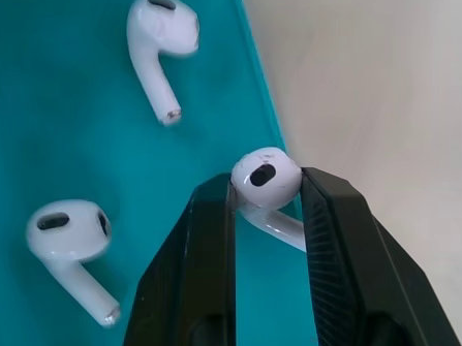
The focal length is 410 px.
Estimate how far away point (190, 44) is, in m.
0.143
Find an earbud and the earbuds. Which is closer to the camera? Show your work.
Earbud: pixel (265, 181), depth ≈ 9.4 cm
Earbuds: pixel (161, 42), depth ≈ 14.2 cm
Comparison: 9.4 < 14.2
Answer: earbud
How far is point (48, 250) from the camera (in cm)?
12.6
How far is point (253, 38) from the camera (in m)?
0.161
